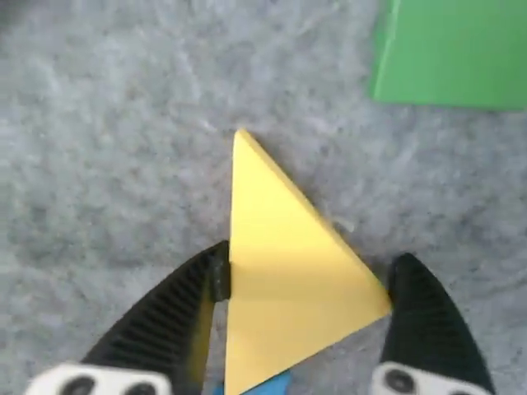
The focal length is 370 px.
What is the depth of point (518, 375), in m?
0.142
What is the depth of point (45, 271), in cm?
11.9
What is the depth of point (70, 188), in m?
0.107
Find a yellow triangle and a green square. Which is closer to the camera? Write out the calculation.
Yellow triangle: at (305, 292), depth ≈ 11.1 cm
Green square: at (447, 53), depth ≈ 8.1 cm
Compare the depths: 8.1 < 11.1
Closer to the camera: green square
